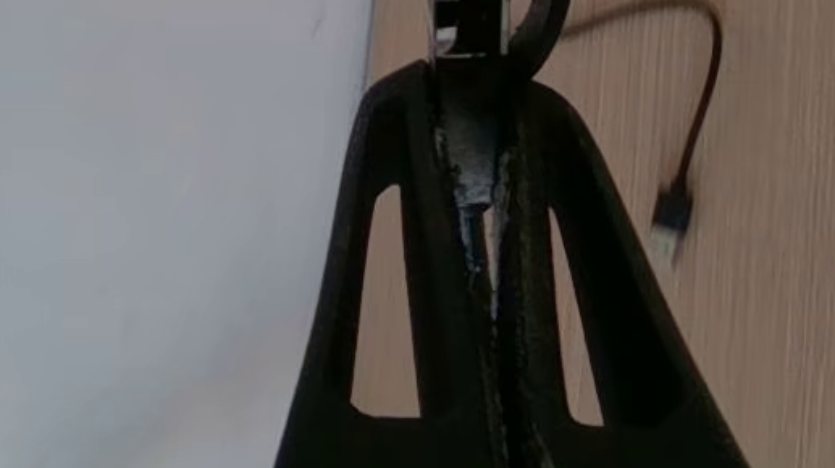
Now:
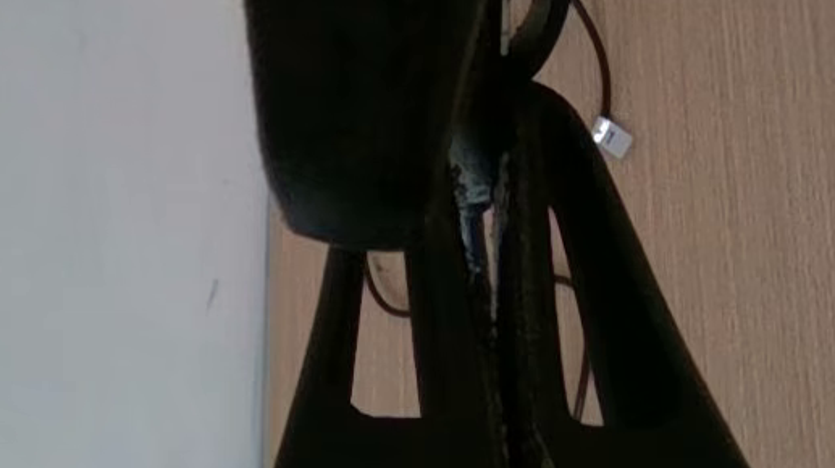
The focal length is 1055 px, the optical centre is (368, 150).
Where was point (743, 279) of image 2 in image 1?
out of view
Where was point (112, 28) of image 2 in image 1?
out of view
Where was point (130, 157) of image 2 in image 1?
out of view
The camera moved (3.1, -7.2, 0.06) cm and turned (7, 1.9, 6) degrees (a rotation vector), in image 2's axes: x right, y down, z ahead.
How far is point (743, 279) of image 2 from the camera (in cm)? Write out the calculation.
In image 1: out of view, so can't triangulate
Depth ~ 36.8 cm
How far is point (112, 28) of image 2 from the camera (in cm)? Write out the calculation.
In image 1: out of view, so can't triangulate
Depth ~ 52.6 cm
